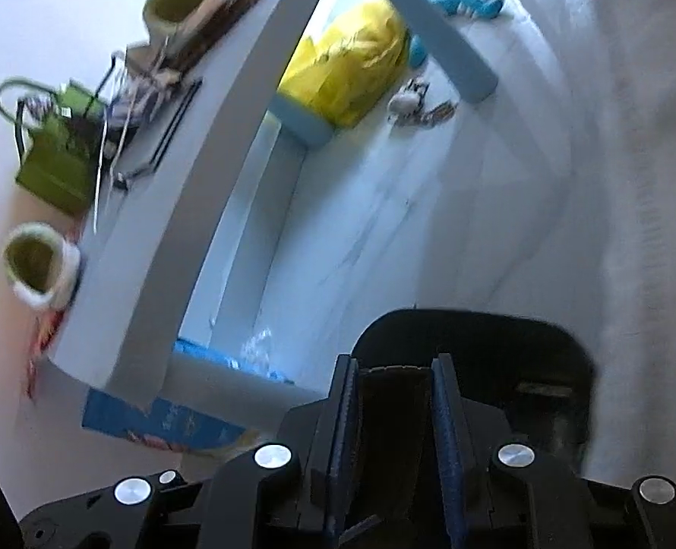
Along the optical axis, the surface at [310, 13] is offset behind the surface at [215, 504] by 41.2cm.
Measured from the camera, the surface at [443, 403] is 10.1cm away.
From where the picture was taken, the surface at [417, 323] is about 38.1cm away.
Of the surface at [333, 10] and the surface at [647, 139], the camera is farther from the surface at [333, 10].
